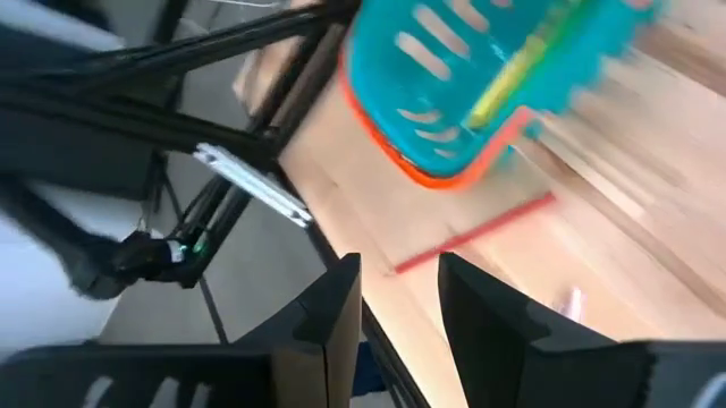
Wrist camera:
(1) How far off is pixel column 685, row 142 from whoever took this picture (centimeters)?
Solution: I'd estimate 23.9 cm.
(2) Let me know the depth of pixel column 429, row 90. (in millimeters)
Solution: The depth is 344 mm.
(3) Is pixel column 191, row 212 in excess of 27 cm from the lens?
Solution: Yes.
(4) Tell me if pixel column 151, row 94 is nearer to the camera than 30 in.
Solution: Yes.
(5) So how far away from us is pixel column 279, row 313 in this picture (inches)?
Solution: The camera is 2.7 in from pixel column 279, row 313.
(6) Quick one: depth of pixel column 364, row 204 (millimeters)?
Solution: I'd estimate 401 mm.
